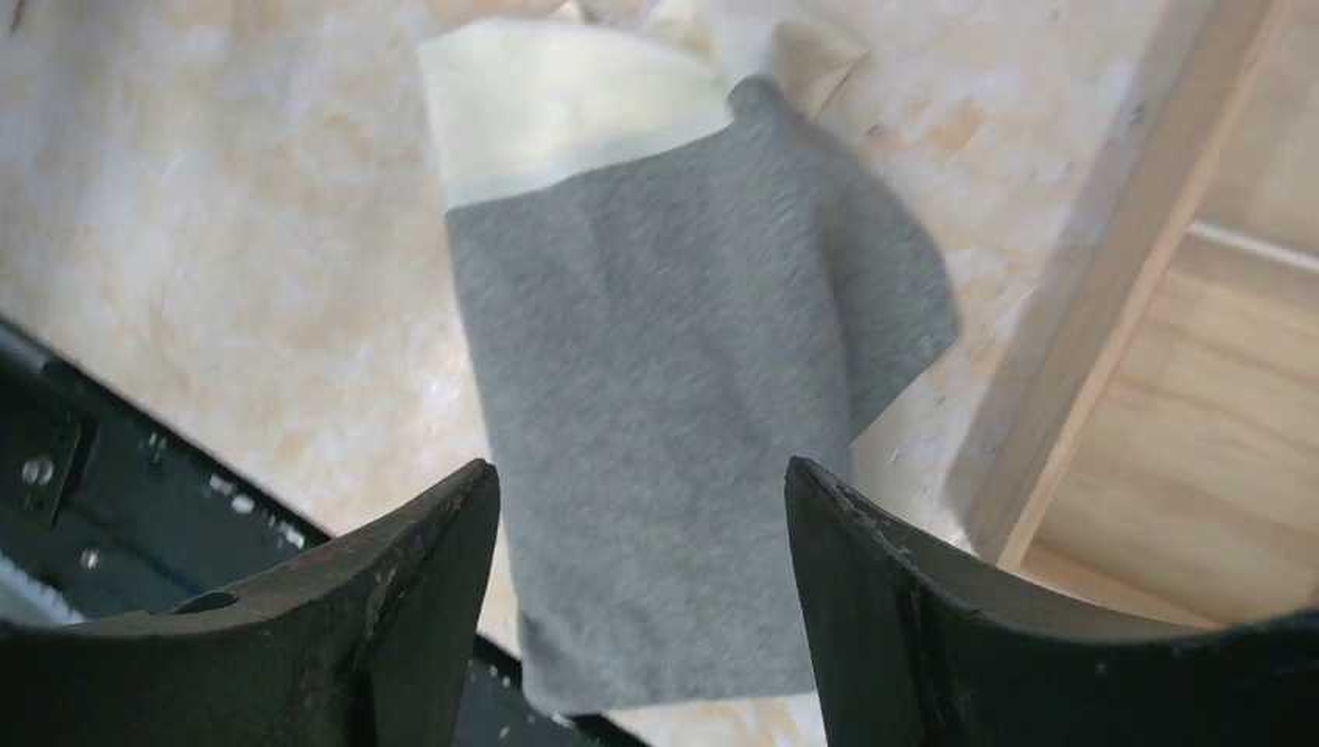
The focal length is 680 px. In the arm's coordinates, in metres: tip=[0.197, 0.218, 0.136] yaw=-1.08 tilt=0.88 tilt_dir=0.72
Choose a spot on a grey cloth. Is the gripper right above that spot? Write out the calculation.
Grey cloth: pixel (706, 302)
Going straight down, the gripper lands at: (728, 422)
Offset right in the image ≈ -0.009 m
Offset up in the image ≈ 0.048 m
Image right, in the arm's axes = (cos(yaw), sin(yaw)) = (cos(-1.08), sin(-1.08)) = (0.471, -0.882)
Image up, in the arm's axes = (-sin(yaw), cos(yaw)) = (0.882, 0.471)
Move = offset right × image right + offset up × image up = -0.009 × (0.471, -0.882) + 0.048 × (0.882, 0.471) = (0.038, 0.031) m
Target = tip + move = (0.197, 0.218) + (0.038, 0.031) = (0.235, 0.249) m
Distance to move = √(0.038² + 0.031²) = 0.049 m
Lined up (within 0.02 m)? 0.049 ≥ 0.02, so no
